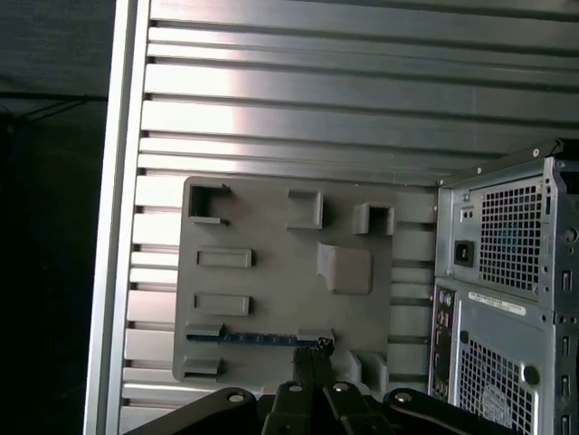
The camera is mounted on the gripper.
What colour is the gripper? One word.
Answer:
Black
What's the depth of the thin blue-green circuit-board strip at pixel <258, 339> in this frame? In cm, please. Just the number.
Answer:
34.9
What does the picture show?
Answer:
A gripper reaches over a grey moulded board holding a thin blue strip, on a ribbed metal surface with computer cases at the right.
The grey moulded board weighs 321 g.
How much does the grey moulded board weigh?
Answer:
The grey moulded board weighs 321 g.
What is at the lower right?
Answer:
It is a metal computer case with a mesh vent.
